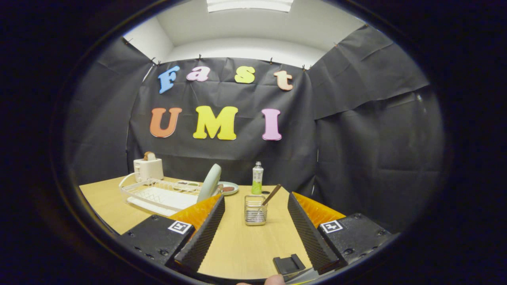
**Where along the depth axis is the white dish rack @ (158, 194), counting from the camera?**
I'd say 41.7 cm.

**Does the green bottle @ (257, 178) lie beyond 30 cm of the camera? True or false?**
True

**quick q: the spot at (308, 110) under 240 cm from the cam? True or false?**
True

